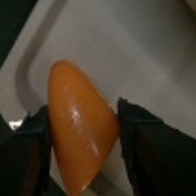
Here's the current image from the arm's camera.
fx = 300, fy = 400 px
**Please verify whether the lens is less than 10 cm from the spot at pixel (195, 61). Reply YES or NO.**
NO

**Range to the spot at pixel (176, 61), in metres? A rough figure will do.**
about 0.18 m

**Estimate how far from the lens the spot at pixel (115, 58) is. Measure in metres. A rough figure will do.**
about 0.18 m

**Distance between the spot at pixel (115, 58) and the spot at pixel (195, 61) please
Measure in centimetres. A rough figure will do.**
about 5 cm

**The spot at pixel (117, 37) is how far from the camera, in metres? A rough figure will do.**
about 0.17 m

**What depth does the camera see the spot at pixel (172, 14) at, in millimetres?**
about 171 mm

